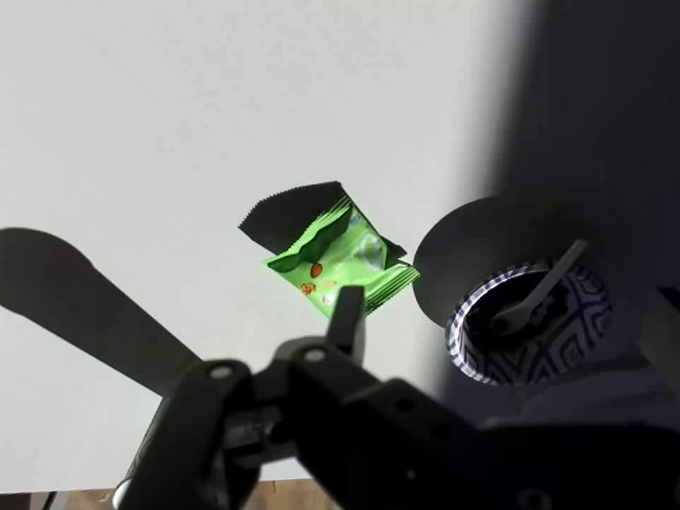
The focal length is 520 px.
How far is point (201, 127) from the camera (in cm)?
36.2
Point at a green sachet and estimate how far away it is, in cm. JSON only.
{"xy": [333, 257], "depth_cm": 40.9}
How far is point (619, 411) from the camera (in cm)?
60.8
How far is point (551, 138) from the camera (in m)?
0.403
